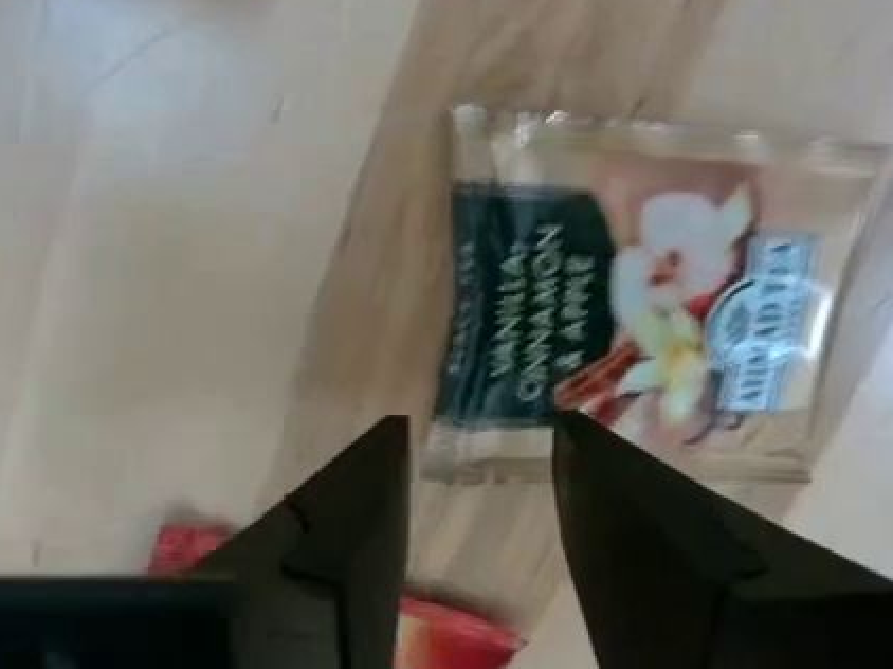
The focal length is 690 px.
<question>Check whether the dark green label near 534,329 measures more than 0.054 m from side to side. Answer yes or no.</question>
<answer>No.</answer>
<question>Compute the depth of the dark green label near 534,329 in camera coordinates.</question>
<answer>Depth: 12.0 cm.</answer>
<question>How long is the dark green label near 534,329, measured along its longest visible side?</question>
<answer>4.3 cm.</answer>
